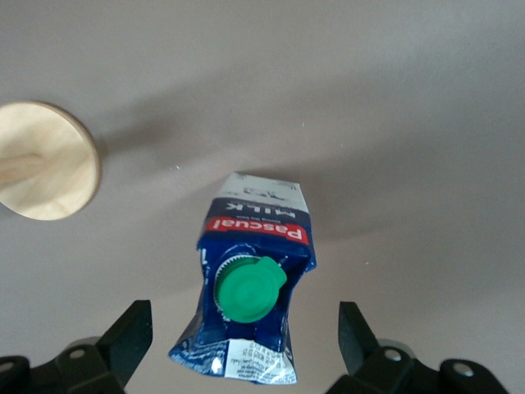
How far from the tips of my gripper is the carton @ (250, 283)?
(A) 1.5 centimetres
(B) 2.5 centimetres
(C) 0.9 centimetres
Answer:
(B) 2.5 centimetres
